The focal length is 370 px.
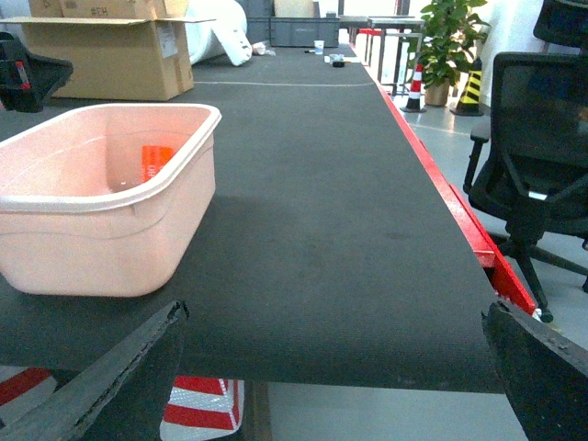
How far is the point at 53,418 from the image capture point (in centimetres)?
6.2

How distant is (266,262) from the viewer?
0.491m

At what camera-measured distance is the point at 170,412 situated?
0.934 meters

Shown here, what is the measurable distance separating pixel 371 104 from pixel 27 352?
1.158 m

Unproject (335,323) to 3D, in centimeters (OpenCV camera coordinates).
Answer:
(4.2, 10.5, 40.6)

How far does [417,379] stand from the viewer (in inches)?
15.34

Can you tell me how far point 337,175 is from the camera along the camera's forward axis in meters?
0.746

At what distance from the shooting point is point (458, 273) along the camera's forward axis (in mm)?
469

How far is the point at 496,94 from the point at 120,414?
1.471 meters

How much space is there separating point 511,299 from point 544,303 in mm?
1282

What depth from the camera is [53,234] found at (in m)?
0.355

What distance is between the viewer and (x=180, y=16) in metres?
1.380

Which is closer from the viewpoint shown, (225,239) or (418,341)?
(418,341)

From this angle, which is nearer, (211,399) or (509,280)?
(509,280)

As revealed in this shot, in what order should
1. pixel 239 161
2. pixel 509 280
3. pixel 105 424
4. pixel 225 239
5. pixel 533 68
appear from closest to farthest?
pixel 105 424 < pixel 509 280 < pixel 225 239 < pixel 239 161 < pixel 533 68

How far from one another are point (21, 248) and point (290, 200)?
1.285ft

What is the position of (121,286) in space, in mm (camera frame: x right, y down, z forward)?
(-191, 62, 400)

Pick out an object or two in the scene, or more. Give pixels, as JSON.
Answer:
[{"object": "brown cardboard carton", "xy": [114, 57]}, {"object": "black office chair", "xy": [534, 138]}]
